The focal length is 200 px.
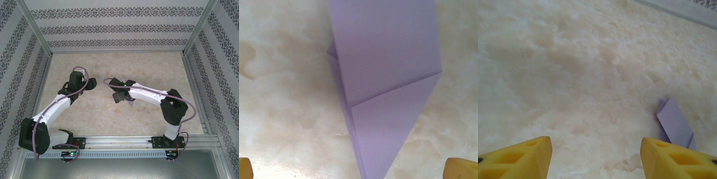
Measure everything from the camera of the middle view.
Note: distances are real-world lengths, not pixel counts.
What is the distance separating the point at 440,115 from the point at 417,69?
5.0 centimetres

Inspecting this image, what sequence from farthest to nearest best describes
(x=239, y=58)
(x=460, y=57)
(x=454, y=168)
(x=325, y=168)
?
(x=460, y=57) → (x=325, y=168) → (x=239, y=58) → (x=454, y=168)

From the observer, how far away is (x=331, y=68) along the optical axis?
0.160 meters

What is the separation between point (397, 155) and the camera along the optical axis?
0.585 ft

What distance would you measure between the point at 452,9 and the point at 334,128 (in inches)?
5.95

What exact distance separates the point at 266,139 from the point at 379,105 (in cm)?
9.7

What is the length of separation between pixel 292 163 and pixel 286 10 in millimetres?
123

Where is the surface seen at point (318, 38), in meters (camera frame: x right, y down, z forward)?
(-0.032, -0.041, 0.156)

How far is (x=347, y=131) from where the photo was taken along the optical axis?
6.53 inches

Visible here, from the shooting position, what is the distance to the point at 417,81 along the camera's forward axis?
0.587 ft

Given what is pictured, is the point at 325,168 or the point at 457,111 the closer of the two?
the point at 325,168

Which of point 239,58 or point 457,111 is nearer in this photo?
point 239,58

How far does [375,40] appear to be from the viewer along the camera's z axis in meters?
0.168

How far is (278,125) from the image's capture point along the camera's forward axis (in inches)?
5.99

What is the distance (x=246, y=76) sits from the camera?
0.145 m

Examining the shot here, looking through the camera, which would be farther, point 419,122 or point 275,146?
point 419,122

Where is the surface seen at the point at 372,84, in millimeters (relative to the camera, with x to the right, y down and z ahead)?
(12, -4, 169)

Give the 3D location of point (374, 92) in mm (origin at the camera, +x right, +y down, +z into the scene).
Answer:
(13, 3, 170)

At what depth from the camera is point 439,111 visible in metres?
0.186

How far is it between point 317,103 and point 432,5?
0.437 ft

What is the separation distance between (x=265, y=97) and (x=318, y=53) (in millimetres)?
54

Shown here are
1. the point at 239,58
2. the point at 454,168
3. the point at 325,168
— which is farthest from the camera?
the point at 325,168

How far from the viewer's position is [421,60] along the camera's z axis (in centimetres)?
17.9
